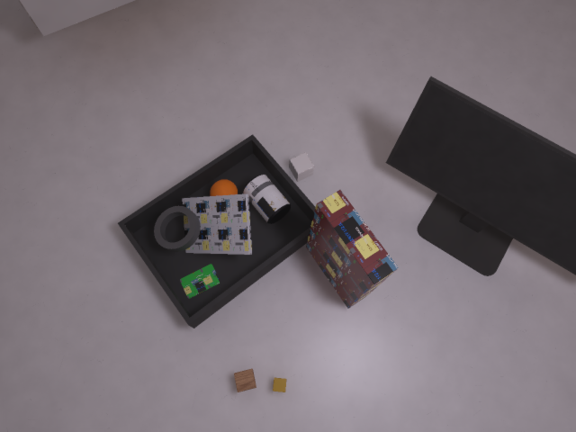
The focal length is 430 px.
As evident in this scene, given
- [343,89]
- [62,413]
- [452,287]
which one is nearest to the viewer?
[62,413]

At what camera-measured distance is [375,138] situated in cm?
122.0

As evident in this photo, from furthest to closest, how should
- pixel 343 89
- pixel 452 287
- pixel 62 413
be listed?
pixel 343 89, pixel 452 287, pixel 62 413

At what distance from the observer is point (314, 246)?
1.017m

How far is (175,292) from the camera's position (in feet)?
3.447

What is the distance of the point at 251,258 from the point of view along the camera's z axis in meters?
1.085

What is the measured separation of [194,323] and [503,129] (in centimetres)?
74.8

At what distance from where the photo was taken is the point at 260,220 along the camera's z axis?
1122 mm

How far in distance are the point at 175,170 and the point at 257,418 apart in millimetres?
651

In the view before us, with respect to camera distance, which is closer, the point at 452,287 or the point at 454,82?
the point at 452,287

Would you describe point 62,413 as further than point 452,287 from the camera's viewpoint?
No

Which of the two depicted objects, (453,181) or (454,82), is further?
(454,82)

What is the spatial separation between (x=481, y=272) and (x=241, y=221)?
0.611m

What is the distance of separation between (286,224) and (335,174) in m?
0.197

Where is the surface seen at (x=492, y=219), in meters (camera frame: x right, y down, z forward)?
(0.478, 0.007, 1.015)

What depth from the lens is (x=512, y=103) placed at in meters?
1.275

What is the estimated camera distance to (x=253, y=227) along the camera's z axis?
111.4 centimetres

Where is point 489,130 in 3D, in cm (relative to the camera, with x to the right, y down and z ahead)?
(36.9, -15.8, 79.8)

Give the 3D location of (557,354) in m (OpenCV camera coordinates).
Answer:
(0.638, 0.327, 1.029)

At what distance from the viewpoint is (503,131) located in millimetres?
781

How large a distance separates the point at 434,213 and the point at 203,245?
59.6 centimetres

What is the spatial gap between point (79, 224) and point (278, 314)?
21.85 inches

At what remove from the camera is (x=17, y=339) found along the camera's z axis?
1005mm
